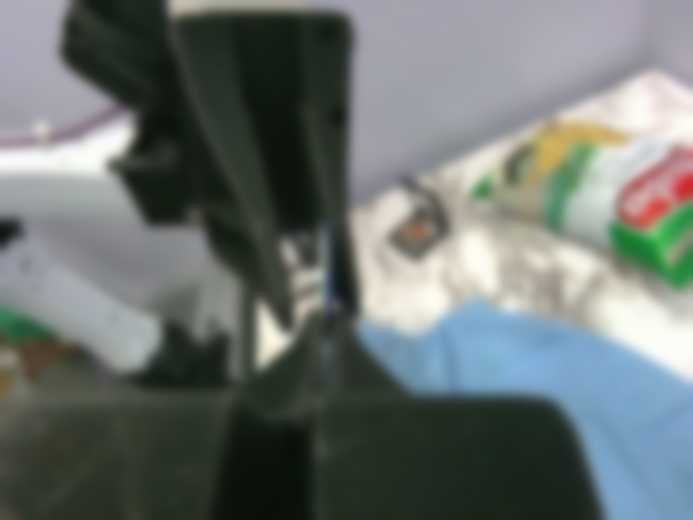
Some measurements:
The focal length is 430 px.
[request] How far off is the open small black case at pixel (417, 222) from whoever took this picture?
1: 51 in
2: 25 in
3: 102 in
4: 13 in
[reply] 2: 25 in
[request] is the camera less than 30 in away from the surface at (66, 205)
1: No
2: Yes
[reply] 2: Yes
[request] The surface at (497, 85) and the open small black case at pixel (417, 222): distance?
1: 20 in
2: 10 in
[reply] 2: 10 in
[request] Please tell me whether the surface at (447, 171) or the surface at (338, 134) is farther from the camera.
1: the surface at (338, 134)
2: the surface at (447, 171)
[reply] 2: the surface at (447, 171)
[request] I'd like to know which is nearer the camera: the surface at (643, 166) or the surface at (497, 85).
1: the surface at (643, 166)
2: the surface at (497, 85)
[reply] 1: the surface at (643, 166)
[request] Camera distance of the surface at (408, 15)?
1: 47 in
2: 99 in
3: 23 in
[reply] 3: 23 in
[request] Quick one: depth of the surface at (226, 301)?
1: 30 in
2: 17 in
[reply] 1: 30 in
